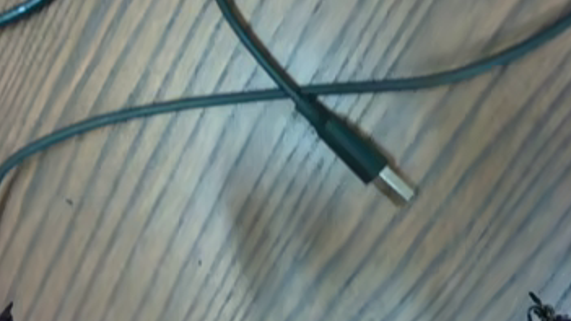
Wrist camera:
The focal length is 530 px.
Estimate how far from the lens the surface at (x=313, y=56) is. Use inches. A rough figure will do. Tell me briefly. The camera is separated from the surface at (x=313, y=56) by 7 in.
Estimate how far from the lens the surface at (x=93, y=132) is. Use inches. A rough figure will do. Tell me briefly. The camera is separated from the surface at (x=93, y=132) by 8 in.
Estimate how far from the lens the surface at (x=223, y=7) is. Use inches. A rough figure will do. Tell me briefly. The camera is separated from the surface at (x=223, y=7) by 8 in.
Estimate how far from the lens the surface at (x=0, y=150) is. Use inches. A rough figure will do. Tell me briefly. The camera is separated from the surface at (x=0, y=150) by 9 in.
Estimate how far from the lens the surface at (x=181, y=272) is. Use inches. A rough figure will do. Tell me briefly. The camera is separated from the surface at (x=181, y=272) by 8 in.
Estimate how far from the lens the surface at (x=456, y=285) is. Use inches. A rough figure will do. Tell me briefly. The camera is separated from the surface at (x=456, y=285) by 7 in.
